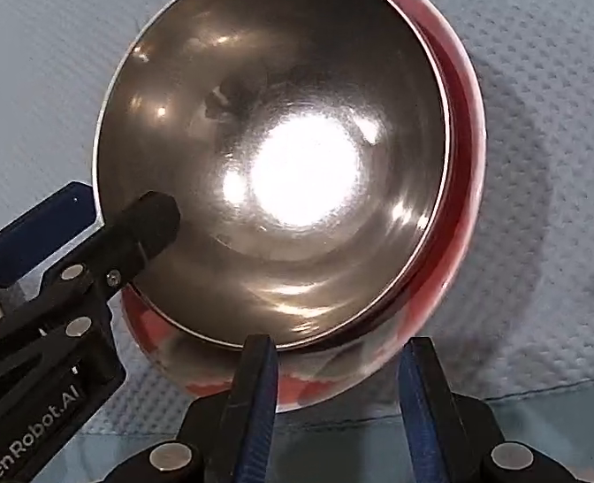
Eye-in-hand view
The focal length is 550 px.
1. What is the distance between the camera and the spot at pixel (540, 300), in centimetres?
17 centimetres
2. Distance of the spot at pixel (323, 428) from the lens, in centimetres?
20 centimetres
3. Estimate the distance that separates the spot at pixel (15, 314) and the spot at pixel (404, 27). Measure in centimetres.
13 centimetres
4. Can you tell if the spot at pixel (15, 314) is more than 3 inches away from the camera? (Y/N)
Y
